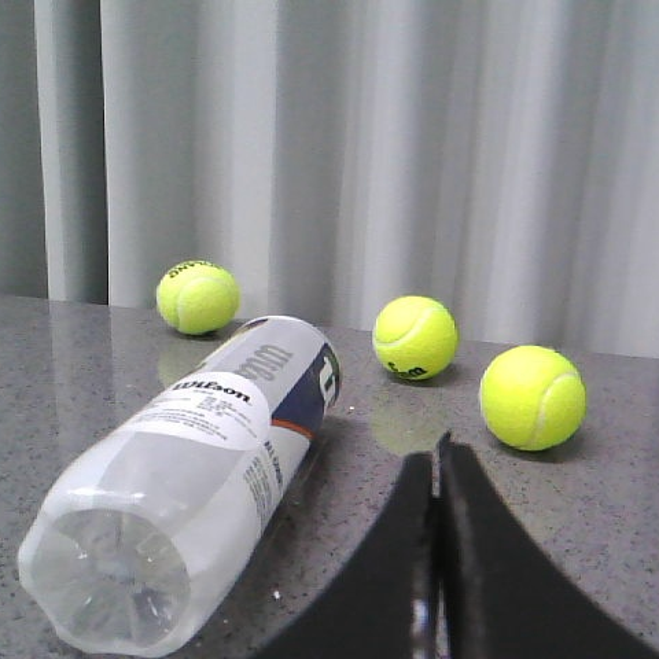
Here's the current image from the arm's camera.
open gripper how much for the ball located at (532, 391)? About 65 millimetres.
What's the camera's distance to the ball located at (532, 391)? About 405 millimetres.
